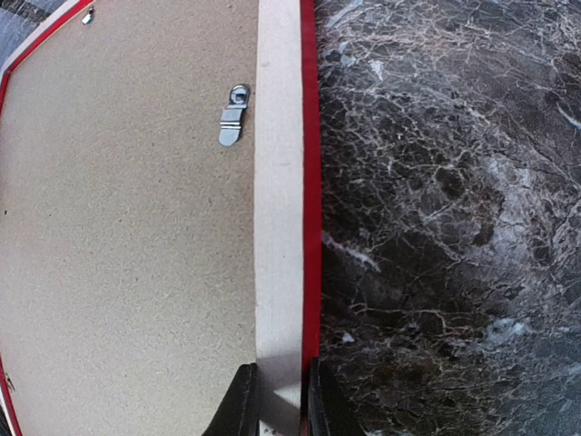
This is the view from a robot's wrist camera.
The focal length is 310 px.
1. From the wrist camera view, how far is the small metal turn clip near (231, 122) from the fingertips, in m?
0.093
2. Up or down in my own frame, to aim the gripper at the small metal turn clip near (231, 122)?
up
